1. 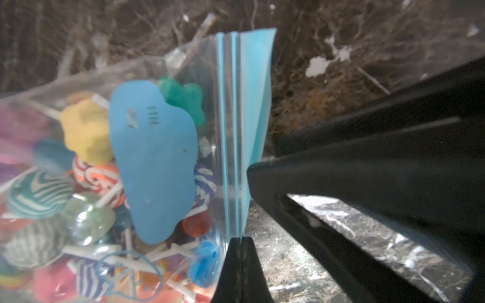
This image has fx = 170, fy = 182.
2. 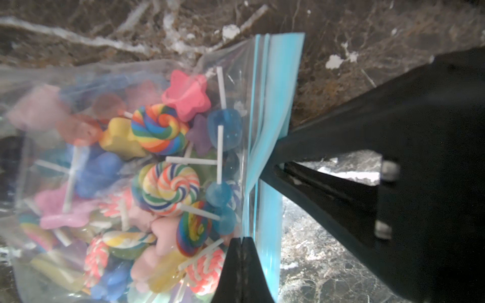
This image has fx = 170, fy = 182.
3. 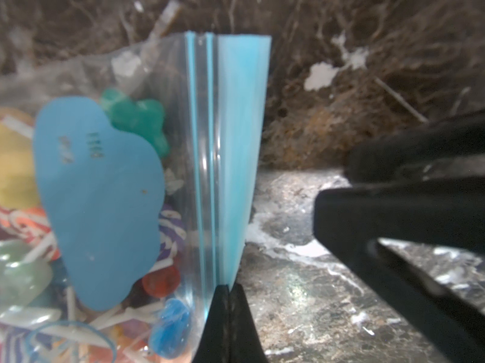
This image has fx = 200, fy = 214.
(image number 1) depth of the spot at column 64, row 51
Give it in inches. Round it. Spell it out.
Three inches
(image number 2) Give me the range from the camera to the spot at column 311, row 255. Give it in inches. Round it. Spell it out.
Five inches
